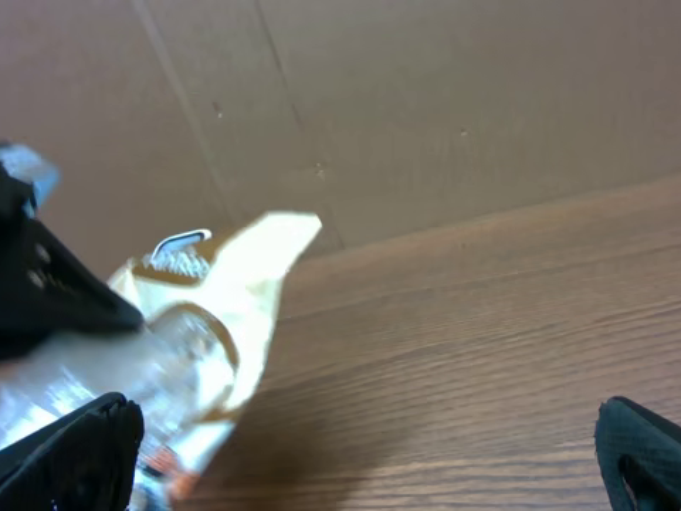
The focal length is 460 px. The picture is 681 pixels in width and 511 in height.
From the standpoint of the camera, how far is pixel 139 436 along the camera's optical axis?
0.334 feet

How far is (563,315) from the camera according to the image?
0.379 metres

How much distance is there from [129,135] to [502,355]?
22.04 inches

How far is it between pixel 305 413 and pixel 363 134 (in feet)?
1.163

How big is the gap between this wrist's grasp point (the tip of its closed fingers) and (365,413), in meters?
0.279

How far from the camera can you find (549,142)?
0.547m

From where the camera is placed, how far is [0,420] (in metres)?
0.227

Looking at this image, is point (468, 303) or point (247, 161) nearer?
point (468, 303)

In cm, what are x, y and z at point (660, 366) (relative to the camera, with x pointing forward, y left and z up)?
(29.8, -22.0, -7.7)

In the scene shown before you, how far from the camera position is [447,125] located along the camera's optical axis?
0.561 metres

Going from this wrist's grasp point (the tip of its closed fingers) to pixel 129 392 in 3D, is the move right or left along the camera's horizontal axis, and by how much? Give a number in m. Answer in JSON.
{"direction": "left", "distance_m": 0.112}

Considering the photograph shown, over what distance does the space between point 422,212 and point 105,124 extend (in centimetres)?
44.5

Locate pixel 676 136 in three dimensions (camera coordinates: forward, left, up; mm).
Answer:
(515, -402, 142)

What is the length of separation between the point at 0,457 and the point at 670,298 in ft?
1.390

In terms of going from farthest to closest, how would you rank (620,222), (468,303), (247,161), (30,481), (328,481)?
1. (247,161)
2. (620,222)
3. (468,303)
4. (328,481)
5. (30,481)

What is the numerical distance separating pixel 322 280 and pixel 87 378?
371 millimetres

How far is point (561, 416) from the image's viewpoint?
0.960 ft

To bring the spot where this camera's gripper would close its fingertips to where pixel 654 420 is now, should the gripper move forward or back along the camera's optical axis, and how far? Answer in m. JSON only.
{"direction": "back", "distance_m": 0.020}

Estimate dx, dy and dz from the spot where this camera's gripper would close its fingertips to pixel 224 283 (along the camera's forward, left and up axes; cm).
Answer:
(16.3, 7.0, 1.9)

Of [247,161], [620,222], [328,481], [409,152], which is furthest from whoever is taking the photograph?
[247,161]

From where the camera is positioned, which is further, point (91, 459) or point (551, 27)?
point (551, 27)

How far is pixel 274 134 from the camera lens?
23.93 inches

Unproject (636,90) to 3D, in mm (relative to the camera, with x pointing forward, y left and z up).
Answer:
(501, -342, 191)

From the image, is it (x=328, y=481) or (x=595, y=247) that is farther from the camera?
(x=595, y=247)

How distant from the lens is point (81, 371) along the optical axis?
0.782 feet

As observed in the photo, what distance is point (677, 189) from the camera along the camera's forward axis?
499 mm

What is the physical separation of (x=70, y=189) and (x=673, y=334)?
76.6cm
